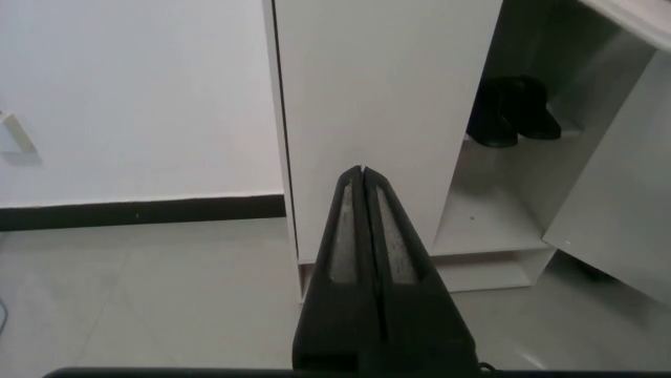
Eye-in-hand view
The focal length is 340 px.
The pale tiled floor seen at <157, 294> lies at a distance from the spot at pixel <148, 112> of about 15.4 in.
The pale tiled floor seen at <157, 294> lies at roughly 29.6 in from the camera.
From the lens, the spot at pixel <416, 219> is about 23.1 in away.
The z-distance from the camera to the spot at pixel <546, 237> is 26.3 in.
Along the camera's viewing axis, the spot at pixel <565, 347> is 26.7 in out.
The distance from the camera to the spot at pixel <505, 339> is 27.1 in.
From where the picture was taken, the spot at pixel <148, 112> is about 28.2 in away.
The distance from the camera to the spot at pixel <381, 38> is 15.2 in.
